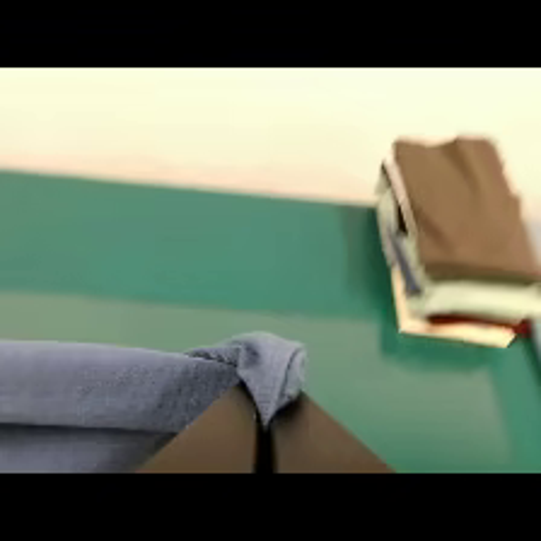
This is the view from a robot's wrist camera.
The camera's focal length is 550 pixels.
Need depth of the surface at <346, 457> from the camera. Answer in a sentence.
Answer: I'd say 11.2 centimeters.
20 centimeters — is the surface at <204, 448> closer than that to the camera? Yes or no?
Answer: Yes.
How far is the surface at <334, 438> from where the picture was taken? Answer in a sentence.
Answer: I'd estimate 12.0 centimeters.
